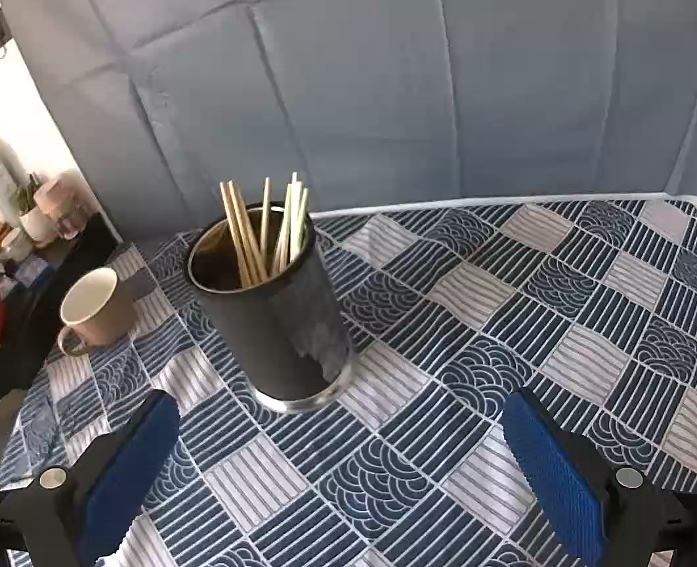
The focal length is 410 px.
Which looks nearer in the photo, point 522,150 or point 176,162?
point 522,150

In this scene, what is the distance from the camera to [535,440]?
0.093m

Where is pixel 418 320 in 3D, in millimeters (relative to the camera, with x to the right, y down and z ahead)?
(74, 39, 425)

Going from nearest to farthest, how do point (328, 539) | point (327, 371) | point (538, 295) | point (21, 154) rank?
1. point (328, 539)
2. point (327, 371)
3. point (538, 295)
4. point (21, 154)

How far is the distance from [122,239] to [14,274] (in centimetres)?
22.4

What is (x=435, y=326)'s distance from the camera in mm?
413

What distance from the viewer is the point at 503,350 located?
37.4 cm

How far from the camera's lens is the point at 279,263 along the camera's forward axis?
33.8cm

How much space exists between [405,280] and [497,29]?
31.0cm

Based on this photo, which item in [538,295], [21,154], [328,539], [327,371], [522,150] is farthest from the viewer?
[21,154]

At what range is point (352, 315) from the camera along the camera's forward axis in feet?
1.466

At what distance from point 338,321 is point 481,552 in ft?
0.765

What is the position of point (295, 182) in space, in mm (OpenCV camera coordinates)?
(-40, -77, 303)

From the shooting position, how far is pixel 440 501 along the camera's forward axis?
0.290 m

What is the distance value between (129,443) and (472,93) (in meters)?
0.471

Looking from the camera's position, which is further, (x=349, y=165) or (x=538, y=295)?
(x=349, y=165)

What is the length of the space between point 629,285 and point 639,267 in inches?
1.55

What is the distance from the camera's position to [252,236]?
33.5cm

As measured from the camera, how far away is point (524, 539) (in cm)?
25.0

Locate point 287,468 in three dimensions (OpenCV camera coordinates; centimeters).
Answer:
(-5.3, 16.6, 33.4)

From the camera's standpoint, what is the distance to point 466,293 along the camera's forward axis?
0.438m

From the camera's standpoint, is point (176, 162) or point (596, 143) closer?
point (596, 143)

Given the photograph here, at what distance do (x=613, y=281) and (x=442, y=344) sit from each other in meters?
0.227
